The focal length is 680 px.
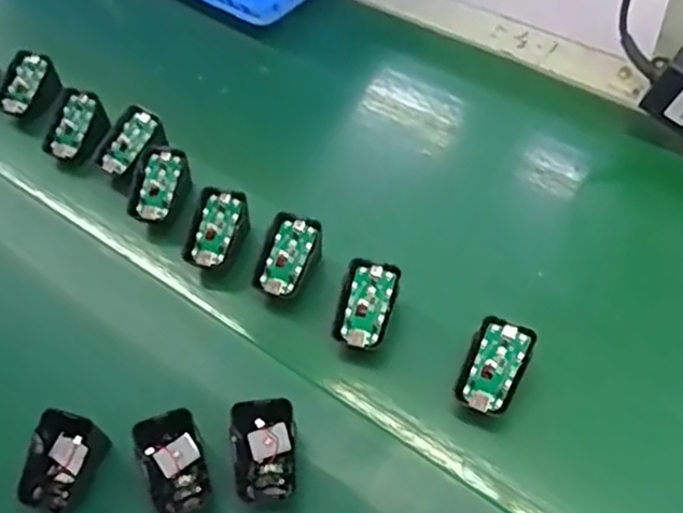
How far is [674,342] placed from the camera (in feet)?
1.90

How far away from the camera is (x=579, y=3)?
80.2 centimetres

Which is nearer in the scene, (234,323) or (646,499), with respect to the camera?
(646,499)

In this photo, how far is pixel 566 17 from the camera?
2.645 ft

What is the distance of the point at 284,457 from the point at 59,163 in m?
0.41

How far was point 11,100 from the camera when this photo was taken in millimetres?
744

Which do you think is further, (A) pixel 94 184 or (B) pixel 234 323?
(A) pixel 94 184

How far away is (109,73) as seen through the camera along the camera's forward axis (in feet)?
2.51

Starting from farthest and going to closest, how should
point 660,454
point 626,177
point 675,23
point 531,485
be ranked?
point 626,177
point 675,23
point 660,454
point 531,485

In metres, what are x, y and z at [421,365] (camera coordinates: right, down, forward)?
(0.066, 0.091, 0.538)

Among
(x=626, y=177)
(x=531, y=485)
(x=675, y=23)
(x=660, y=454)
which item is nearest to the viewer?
(x=531, y=485)

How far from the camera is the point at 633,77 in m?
0.68

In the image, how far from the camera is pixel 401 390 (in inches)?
20.11

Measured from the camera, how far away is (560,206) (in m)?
0.66

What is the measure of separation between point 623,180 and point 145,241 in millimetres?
451

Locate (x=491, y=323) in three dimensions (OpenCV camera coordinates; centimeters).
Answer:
(11.1, 5.1, 48.7)

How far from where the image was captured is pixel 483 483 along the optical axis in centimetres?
44.5

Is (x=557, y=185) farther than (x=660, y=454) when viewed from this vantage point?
Yes

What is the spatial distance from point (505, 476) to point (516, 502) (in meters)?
0.02

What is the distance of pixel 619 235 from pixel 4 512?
55.9 centimetres

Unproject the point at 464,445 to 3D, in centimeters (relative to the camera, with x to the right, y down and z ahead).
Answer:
(9.0, 13.9, 47.2)

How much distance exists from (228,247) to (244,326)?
0.235 ft

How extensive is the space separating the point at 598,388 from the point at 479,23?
1.349 feet
